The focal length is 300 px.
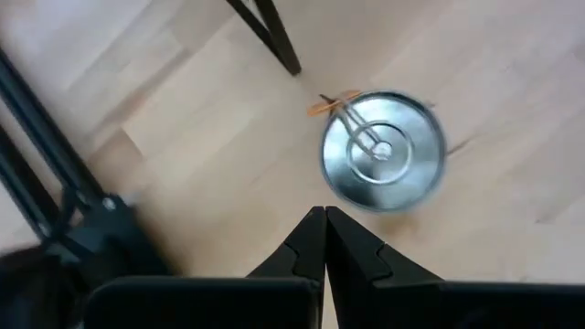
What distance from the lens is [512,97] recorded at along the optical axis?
252mm

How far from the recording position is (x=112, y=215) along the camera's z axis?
296 mm

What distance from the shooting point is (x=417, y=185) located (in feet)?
0.601

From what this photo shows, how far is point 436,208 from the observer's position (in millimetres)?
260

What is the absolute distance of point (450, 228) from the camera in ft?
0.843

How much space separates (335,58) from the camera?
28.2cm

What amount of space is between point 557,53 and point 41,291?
414mm

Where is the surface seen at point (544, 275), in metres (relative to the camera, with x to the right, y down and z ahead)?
(0.206, 0.089, 0.242)

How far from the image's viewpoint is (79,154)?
328 mm

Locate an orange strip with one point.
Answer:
(318,108)

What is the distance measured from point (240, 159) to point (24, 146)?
0.262 meters

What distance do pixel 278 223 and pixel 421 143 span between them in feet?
0.510

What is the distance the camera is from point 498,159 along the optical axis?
0.252 metres

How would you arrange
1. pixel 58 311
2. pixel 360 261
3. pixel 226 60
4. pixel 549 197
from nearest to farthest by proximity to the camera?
pixel 360 261, pixel 58 311, pixel 549 197, pixel 226 60

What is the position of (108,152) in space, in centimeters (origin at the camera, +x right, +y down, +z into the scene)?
(-20.5, -1.7, 32.2)

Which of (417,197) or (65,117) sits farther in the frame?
(65,117)

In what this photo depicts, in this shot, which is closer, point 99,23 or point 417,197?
point 417,197

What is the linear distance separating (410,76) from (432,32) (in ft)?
0.144
